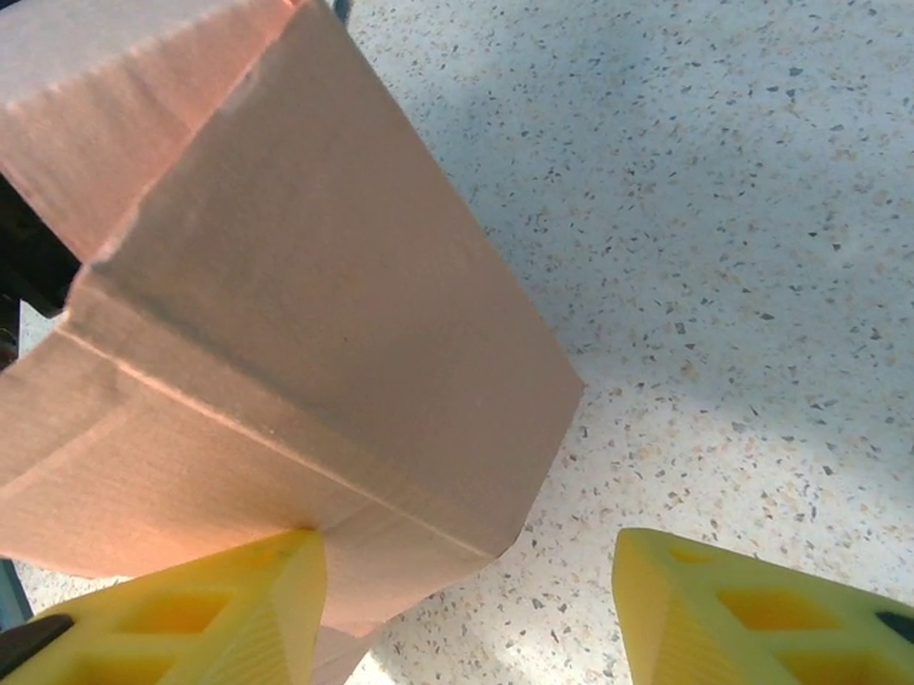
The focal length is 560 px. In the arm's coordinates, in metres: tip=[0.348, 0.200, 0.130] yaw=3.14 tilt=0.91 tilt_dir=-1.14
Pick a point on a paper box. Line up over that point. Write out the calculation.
Paper box: at (296, 343)
Spot straight below the gripper: (634, 548)
Error right in the picture ≈ -0.004 m
Error up in the picture ≈ 0.026 m
Picture right, in the arm's axes = (cos(yaw), sin(yaw)) = (cos(3.14), sin(3.14)) = (-1.000, 0.002)
Picture up, in the arm's axes = (-sin(yaw), cos(yaw)) = (-0.002, -1.000)
Move = error right · picture right + error up · picture up = -0.004 · (-1.000, 0.002) + 0.026 · (-0.002, -1.000) = (0.004, -0.026) m
New position = tip + move = (0.348, 0.200) + (0.004, -0.026) = (0.352, 0.174) m
Length of the move = √(0.004² + (-0.026)²) = 0.026 m
Lined up already (within 0.02 m)? 0.026 ≥ 0.02, so no
